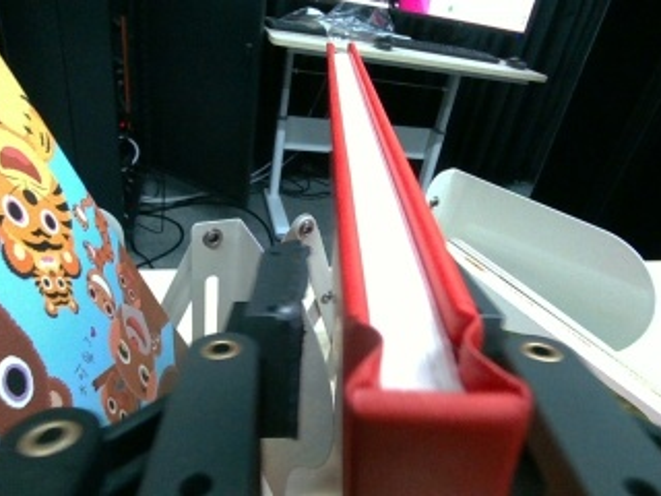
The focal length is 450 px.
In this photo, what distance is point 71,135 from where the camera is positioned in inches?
49.35

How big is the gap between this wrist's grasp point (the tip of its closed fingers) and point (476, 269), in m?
0.175

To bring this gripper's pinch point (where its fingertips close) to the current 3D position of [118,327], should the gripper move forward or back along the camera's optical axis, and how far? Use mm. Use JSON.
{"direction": "forward", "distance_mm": 36}

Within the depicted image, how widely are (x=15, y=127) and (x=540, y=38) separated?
2664 mm

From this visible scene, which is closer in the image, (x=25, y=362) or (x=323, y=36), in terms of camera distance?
(x=25, y=362)

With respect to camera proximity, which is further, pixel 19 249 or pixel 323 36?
pixel 323 36

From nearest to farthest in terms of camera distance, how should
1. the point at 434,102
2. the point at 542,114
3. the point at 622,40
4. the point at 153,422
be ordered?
the point at 153,422 < the point at 622,40 < the point at 434,102 < the point at 542,114

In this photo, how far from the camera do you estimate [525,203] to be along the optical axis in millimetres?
272

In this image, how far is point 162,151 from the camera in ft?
6.154

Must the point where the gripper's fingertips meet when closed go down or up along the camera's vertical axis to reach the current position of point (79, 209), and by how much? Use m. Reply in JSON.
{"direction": "up", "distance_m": 0.020}

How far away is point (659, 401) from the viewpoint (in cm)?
19.6

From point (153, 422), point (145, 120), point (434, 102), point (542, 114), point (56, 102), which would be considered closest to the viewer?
point (153, 422)

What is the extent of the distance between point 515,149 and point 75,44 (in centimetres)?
226.8

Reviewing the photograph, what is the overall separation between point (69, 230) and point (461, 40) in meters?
2.228

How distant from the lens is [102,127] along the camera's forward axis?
1.267 m

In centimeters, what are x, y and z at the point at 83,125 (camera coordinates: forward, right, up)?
(125.0, -71.0, 35.4)

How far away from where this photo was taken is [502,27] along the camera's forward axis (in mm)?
2015

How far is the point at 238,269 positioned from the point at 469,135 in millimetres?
2558

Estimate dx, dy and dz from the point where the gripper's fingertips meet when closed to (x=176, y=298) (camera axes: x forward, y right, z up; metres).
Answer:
(0.103, -0.081, -0.018)

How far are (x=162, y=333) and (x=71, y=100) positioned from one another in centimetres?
129.3

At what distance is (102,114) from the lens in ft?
4.101

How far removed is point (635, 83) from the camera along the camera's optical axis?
1.469 metres

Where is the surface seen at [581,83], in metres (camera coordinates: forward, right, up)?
(1.448, 0.798, 0.524)

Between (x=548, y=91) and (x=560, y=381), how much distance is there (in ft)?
8.980

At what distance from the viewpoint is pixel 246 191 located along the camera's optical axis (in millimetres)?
1727

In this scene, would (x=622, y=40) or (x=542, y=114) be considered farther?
(x=542, y=114)

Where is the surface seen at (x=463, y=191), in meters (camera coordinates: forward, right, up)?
(0.293, 0.086, 0.037)
